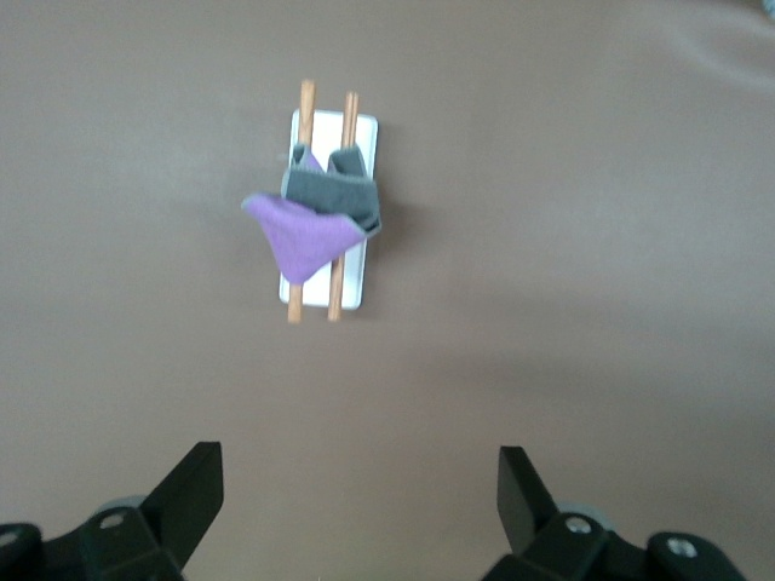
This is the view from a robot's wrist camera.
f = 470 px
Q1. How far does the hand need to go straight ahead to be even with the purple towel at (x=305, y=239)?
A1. Roughly 29.1 cm.

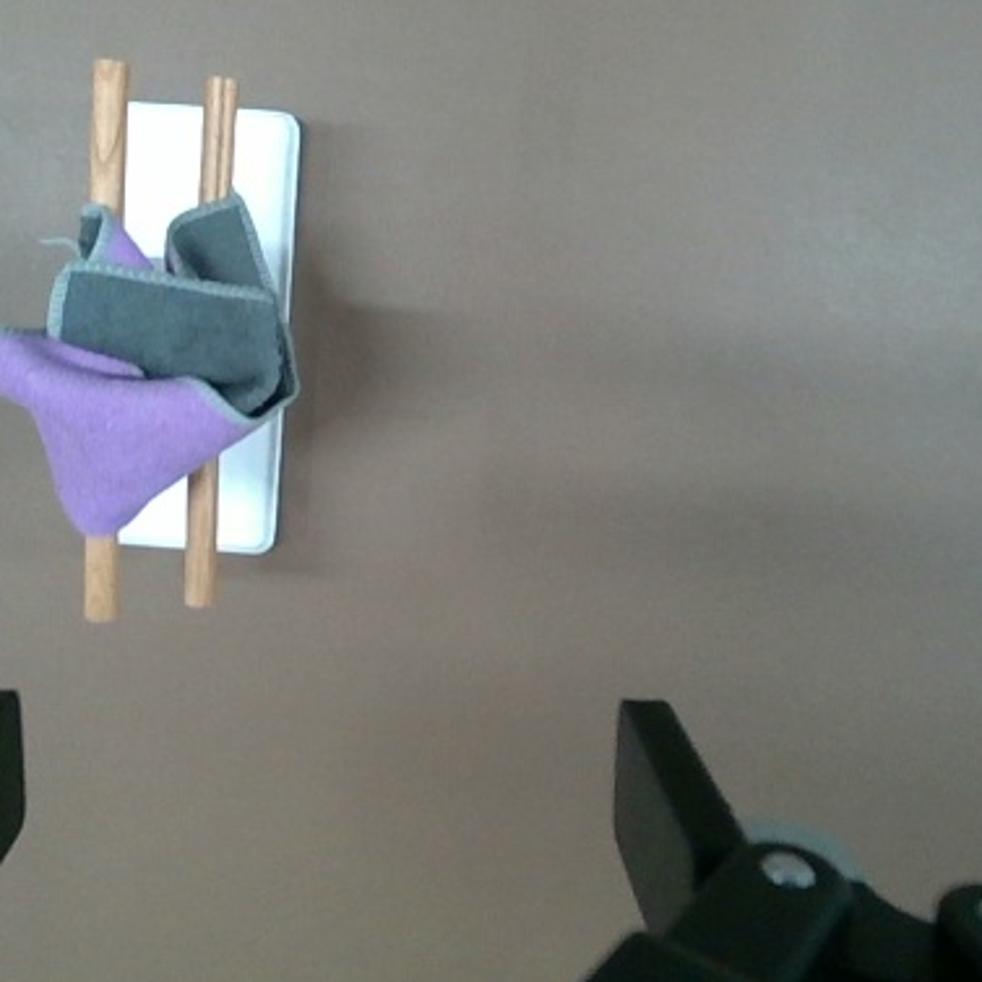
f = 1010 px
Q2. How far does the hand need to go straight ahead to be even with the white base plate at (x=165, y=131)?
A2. Roughly 38.7 cm.

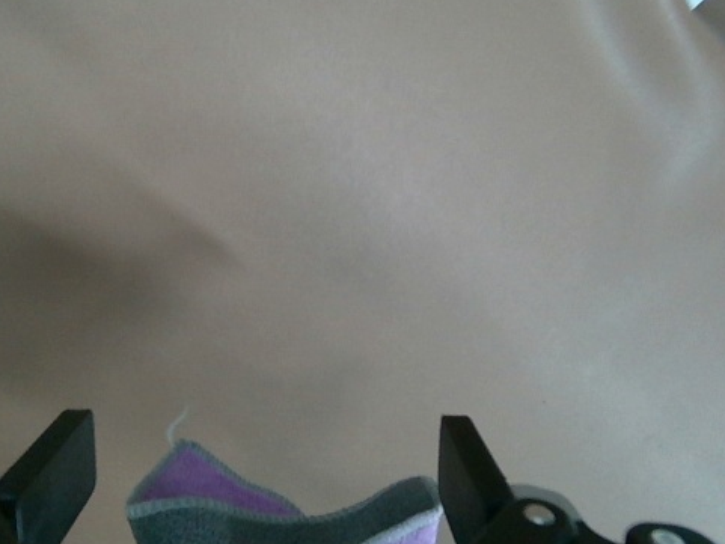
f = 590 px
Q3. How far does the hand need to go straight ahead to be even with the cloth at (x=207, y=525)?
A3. Roughly 4.9 cm.

